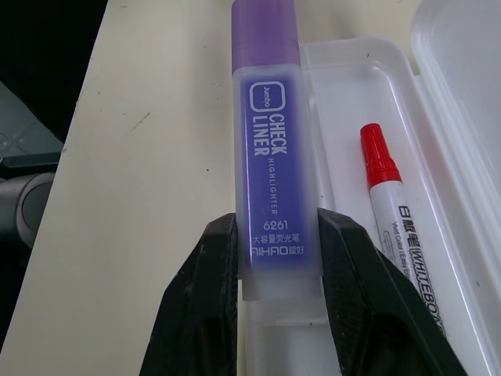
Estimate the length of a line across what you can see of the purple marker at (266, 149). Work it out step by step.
Real size ≈ 2.4 cm
Opposite edges: (235, 151), (310, 147)
Apparent size = sqrt((310 - 235)^2 + (151 - 147)^2) = 75 px
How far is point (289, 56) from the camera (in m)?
0.105
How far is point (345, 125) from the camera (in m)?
0.164
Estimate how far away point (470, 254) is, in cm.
12.6
